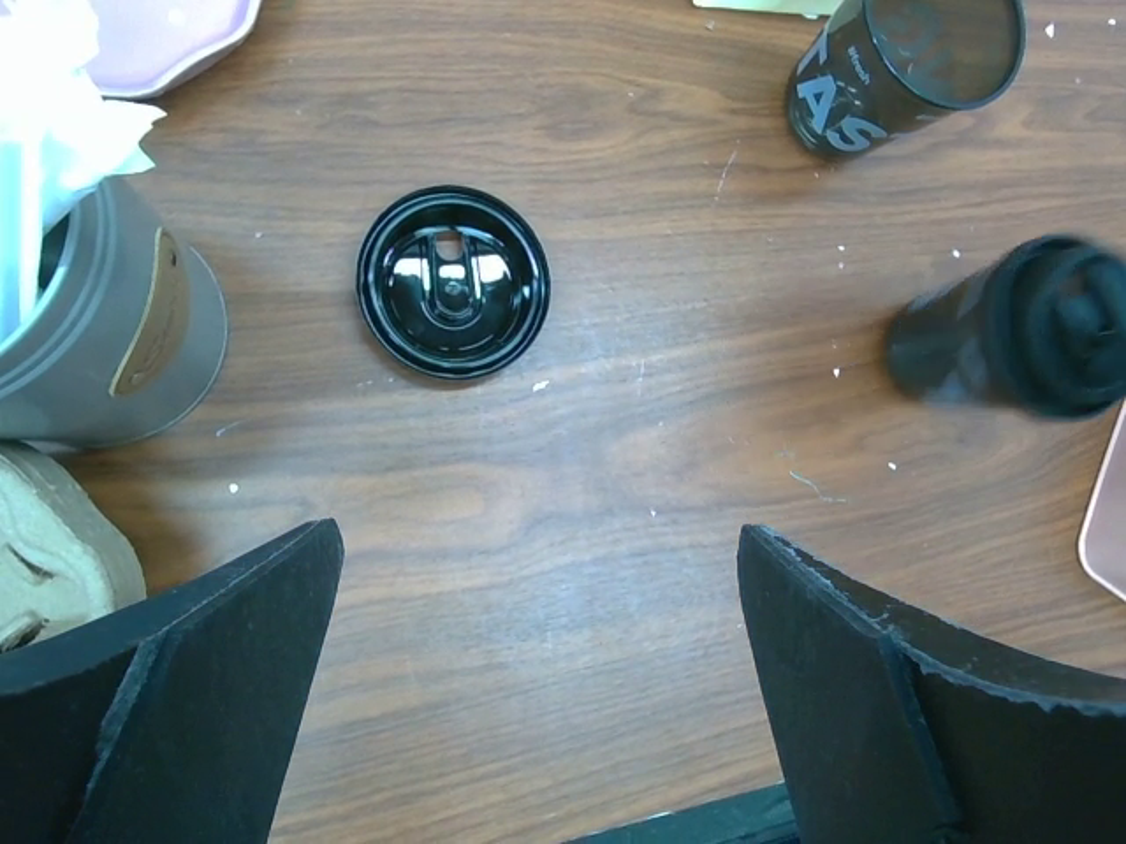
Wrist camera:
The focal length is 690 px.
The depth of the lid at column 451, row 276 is 0.332 metres.
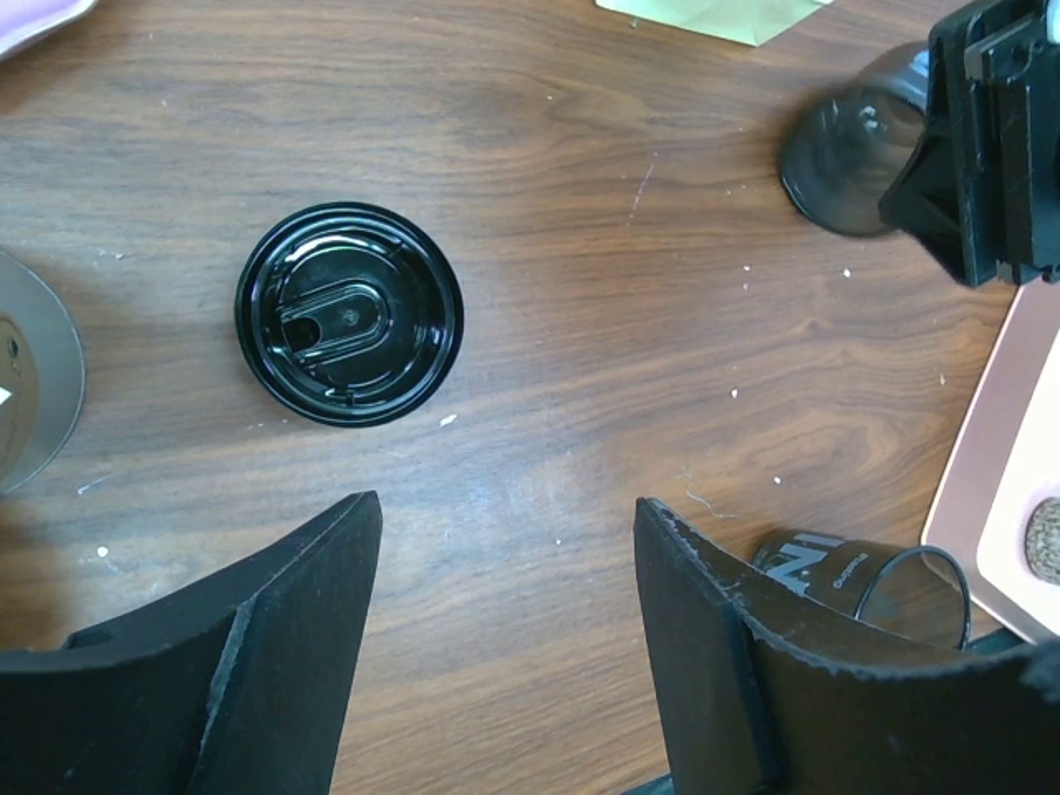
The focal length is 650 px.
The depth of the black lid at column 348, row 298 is 0.270 metres.
